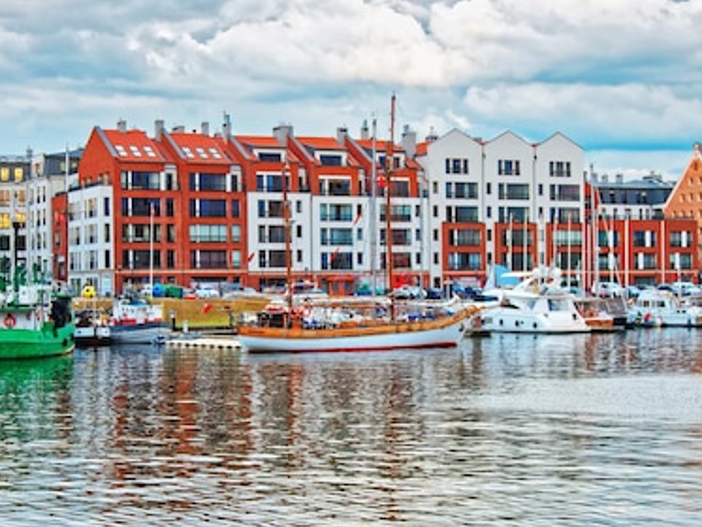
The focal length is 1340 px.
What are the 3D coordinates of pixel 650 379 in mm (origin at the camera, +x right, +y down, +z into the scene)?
(14514, 5630, 65234)

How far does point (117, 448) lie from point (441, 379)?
93.4 ft

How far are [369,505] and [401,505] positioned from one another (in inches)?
28.3

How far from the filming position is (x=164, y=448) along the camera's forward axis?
39579 mm

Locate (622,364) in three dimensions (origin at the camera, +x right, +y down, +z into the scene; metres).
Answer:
(15.44, 5.75, 76.59)

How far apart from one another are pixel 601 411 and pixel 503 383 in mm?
13874

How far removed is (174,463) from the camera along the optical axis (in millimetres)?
36414

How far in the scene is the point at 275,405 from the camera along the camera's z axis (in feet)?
173

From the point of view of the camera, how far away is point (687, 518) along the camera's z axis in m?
28.2

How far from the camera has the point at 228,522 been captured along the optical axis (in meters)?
28.0

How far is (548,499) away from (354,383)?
33.8 meters

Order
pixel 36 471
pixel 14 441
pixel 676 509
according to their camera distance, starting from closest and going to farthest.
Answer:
pixel 676 509
pixel 36 471
pixel 14 441

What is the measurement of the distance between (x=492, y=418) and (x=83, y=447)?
1504cm

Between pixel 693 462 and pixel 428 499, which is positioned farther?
pixel 693 462

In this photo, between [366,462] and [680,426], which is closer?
[366,462]

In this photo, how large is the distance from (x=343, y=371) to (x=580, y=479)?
38.8 m

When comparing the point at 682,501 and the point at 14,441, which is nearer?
the point at 682,501

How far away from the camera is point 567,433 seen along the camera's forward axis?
4278 centimetres

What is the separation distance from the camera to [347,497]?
30.9 metres

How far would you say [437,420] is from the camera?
154 ft

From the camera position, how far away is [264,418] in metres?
47.8

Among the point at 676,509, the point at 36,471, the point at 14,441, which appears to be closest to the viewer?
the point at 676,509

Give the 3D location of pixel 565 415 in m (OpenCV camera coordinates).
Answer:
(7.78, 5.51, 48.63)
